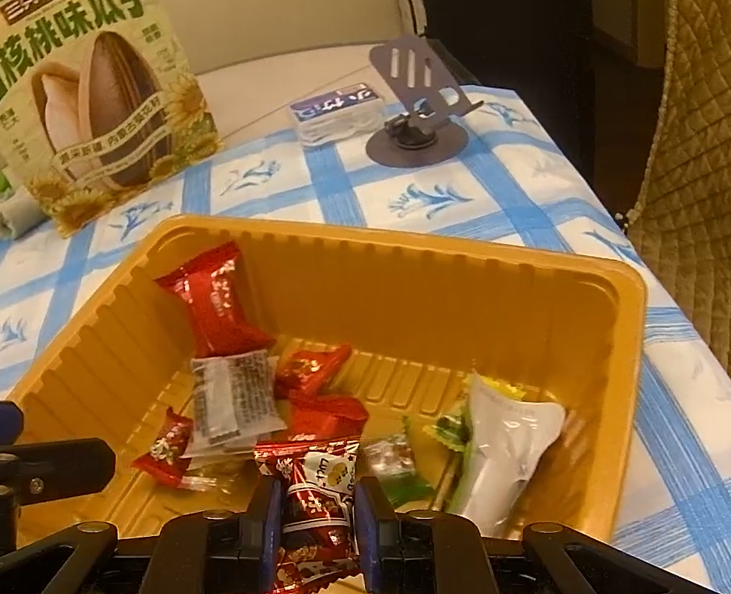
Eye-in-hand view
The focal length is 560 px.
* **deeper of pixel (156, 562) and the tabletop seen at (477, 187):** tabletop seen at (477, 187)
* **pixel (153, 54) to the puffy red pillow pack seen at (212, 302) depth separation (mm):** 155
* **measured distance pixel (666, 508) to the puffy red pillow pack seen at (212, 302) (mm):** 252
